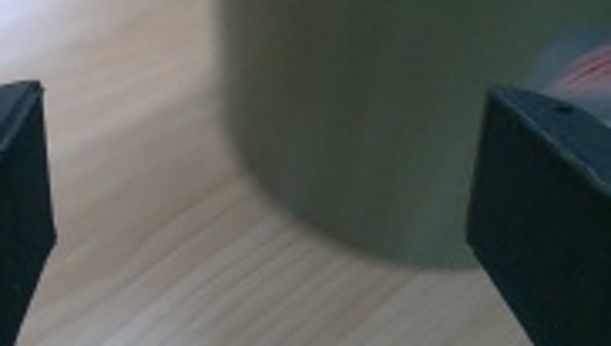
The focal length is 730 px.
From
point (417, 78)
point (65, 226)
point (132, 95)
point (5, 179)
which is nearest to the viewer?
point (5, 179)

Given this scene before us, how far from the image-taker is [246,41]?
0.231 m

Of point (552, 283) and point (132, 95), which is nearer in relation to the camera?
point (552, 283)

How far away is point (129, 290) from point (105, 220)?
0.107ft

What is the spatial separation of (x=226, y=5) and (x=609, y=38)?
0.113 meters

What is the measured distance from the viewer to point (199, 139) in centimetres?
30.6

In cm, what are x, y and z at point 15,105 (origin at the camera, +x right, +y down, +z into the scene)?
(-3.9, -0.9, 9.4)

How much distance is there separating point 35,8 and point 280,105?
176 mm

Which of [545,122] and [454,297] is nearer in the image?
[545,122]

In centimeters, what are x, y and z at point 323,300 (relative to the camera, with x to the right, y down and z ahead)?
(0.6, 4.6, 26.5)

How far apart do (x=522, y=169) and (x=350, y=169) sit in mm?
139

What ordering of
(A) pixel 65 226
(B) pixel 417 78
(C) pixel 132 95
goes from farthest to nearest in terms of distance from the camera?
(C) pixel 132 95 > (A) pixel 65 226 > (B) pixel 417 78

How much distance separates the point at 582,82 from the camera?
0.193 metres

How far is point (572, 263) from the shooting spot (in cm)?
9.0

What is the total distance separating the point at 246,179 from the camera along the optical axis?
29.5 centimetres

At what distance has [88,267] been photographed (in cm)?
26.1

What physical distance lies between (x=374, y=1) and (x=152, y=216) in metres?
0.137

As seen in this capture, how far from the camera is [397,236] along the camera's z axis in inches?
10.27

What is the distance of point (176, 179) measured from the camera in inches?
11.45

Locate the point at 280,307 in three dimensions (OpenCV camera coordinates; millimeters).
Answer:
(-10, 48, 261)

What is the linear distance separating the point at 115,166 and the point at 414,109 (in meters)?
0.138

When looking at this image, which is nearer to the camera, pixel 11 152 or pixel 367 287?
pixel 11 152

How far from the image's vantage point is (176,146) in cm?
30.2
